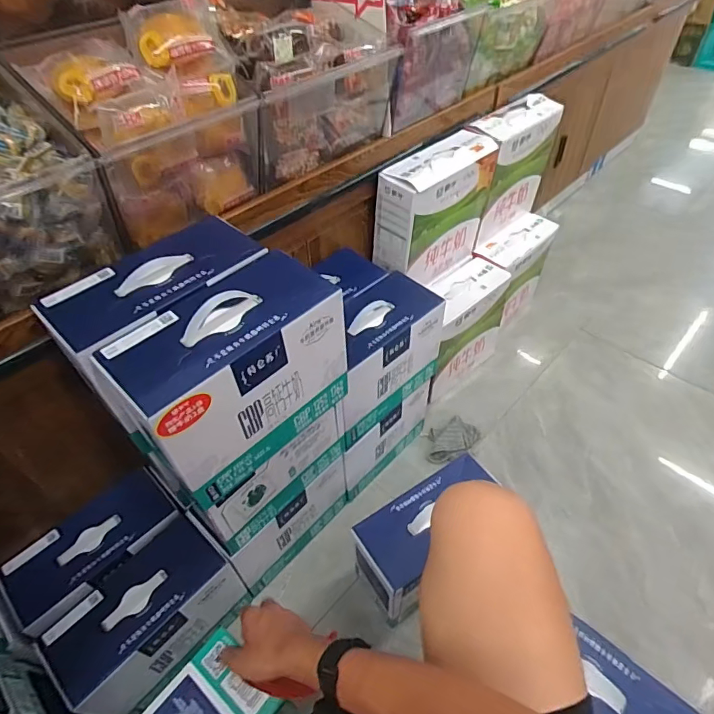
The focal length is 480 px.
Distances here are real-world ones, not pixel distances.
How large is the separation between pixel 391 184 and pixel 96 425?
0.674m

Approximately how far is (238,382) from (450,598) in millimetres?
322

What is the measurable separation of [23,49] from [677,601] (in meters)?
1.338

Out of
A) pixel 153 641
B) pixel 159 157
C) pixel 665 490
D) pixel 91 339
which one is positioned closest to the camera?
pixel 91 339

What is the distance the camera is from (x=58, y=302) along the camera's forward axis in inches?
23.38

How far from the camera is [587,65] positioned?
1.346 metres

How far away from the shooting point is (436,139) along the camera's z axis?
3.245 ft

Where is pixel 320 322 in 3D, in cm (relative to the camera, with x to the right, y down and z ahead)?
(-4.5, -4.3, 59.8)

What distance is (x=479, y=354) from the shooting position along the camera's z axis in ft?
4.120

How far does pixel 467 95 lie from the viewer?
1.029 meters

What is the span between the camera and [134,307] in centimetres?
56.9

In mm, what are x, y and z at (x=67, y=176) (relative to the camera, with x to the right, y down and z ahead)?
(-323, -201, 531)

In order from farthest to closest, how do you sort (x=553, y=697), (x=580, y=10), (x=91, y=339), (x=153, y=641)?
(x=580, y=10) → (x=153, y=641) → (x=91, y=339) → (x=553, y=697)

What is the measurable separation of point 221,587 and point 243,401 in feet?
1.427

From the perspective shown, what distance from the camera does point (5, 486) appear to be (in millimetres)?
790

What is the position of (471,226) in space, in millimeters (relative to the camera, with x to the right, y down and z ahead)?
(267, -303, 1105)

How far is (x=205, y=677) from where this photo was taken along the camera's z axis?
0.635 metres

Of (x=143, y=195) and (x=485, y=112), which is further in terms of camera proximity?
(x=485, y=112)

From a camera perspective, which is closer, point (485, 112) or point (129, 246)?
point (129, 246)

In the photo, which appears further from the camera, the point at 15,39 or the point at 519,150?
the point at 519,150

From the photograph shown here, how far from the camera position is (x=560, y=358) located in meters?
1.299

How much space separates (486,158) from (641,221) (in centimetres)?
115.8

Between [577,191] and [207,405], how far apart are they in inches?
69.26
